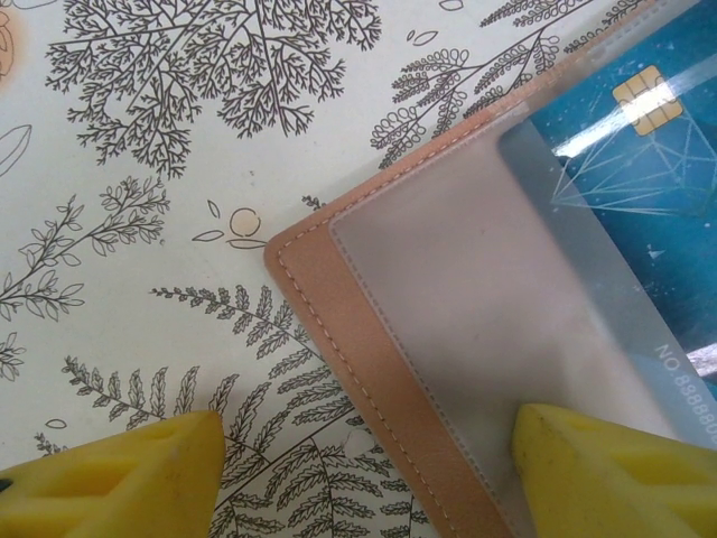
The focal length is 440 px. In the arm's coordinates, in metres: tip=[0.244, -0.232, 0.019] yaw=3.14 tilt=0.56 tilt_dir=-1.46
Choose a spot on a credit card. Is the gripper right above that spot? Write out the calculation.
Credit card: at (639, 191)
Spot straight below the gripper: (372, 423)
Error right in the picture ≈ 0.059 m
Error up in the picture ≈ 0.050 m
Picture right, in the arm's axes = (cos(yaw), sin(yaw)) = (cos(3.14), sin(3.14)) = (-1.000, 0.002)
Picture up, in the arm's axes = (-sin(yaw), cos(yaw)) = (-0.002, -1.000)
Move = error right * picture right + error up * picture up = 0.059 * (-1.000, 0.002) + 0.050 * (-0.002, -1.000) = (-0.059, -0.050) m
New position = tip + move = (0.244, -0.232) + (-0.059, -0.050) = (0.185, -0.282) m
Distance to move = sqrt((-0.059)^2 + (-0.050)^2) = 0.077 m
Lined up (within 0.02 m)? 0.077 >= 0.02, so no
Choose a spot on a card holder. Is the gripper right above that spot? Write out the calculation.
Card holder: at (336, 314)
Spot straight below the gripper: (372, 423)
Error right in the picture ≈ -0.007 m
Error up in the picture ≈ 0.025 m
Picture right, in the arm's axes = (cos(yaw), sin(yaw)) = (cos(3.14), sin(3.14)) = (-1.000, 0.002)
Picture up, in the arm's axes = (-sin(yaw), cos(yaw)) = (-0.002, -1.000)
Move = error right * picture right + error up * picture up = -0.007 * (-1.000, 0.002) + 0.025 * (-0.002, -1.000) = (0.007, -0.025) m
New position = tip + move = (0.244, -0.232) + (0.007, -0.025) = (0.251, -0.257) m
Distance to move = sqrt(0.007^2 + (-0.025)^2) = 0.026 m
Lined up (within 0.02 m)? 0.026 >= 0.02, so no
